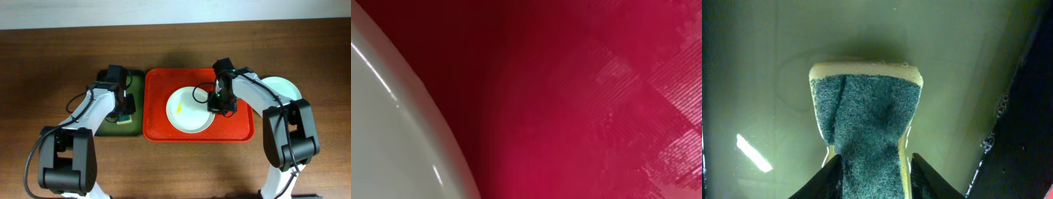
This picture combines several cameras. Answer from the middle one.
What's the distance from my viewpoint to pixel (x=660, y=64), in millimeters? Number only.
74
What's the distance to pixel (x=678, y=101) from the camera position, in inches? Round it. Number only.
3
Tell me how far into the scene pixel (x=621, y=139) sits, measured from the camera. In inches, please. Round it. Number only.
3
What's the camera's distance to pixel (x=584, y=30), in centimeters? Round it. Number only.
7
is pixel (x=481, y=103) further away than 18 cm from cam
No
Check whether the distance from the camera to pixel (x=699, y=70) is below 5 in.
Yes
